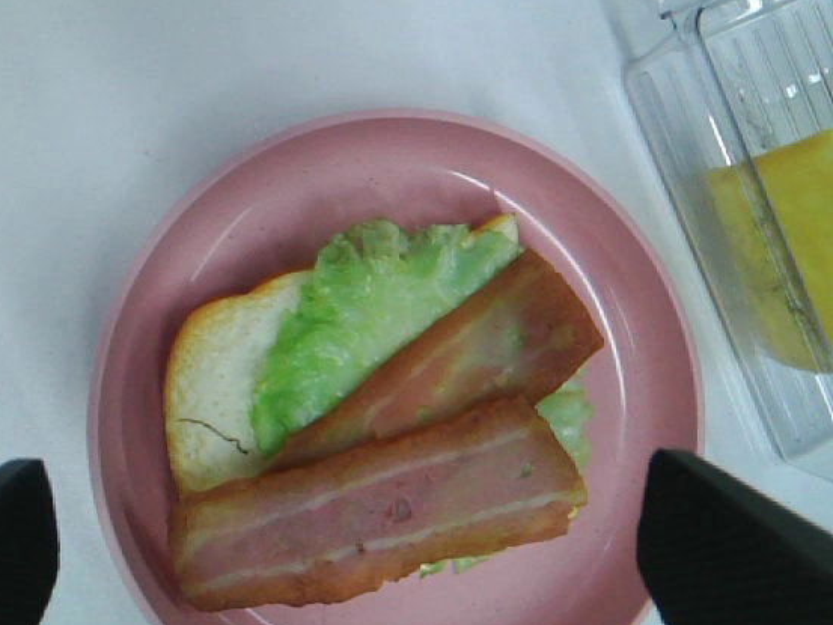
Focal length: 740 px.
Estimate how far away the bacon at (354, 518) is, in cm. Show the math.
True span ≈ 13.2 cm
Edges: (176, 572), (567, 455)
Span in pixels = √((567 − 176)² + (572 − 455)²) = 408 px
Distance = focal length × true span / span in pixels = 740 × 13.2 / 408 = 23.9 cm
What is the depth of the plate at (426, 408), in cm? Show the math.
True span ≈ 20.4 cm
Edges: (91, 408), (699, 408)
Span in pixels = 699 − 91 = 608 px
Distance = focal length × true span / span in pixels = 740 × 20.4 / 608 = 24.8 cm
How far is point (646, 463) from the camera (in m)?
0.28
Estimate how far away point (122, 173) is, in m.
0.25
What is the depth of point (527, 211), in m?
0.27
